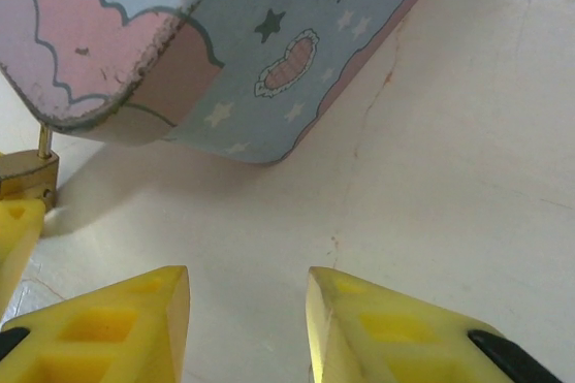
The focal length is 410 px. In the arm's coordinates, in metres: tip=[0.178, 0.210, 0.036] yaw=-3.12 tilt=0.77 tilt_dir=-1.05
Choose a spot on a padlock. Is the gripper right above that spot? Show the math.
Padlock: pixel (12, 171)
Spot straight below the gripper: (287, 273)
Gap right in the image ≈ -0.090 m
Gap up in the image ≈ 0.031 m
Image right, in the arm's axes = (cos(yaw), sin(yaw)) = (cos(-3.12), sin(-3.12)) = (-1.000, -0.022)
Image up, in the arm's axes = (-sin(yaw), cos(yaw)) = (0.022, -1.000)
Move = gap right * image right + gap up * image up = -0.090 * (-1.000, -0.022) + 0.031 * (0.022, -1.000) = (0.091, -0.029) m
Goal = tip + move = (0.178, 0.210) + (0.091, -0.029) = (0.269, 0.181) m
Distance to move = sqrt(0.091^2 + (-0.029)^2) = 0.096 m
Lined up (within 0.02 m)? 0.096 >= 0.02, so no
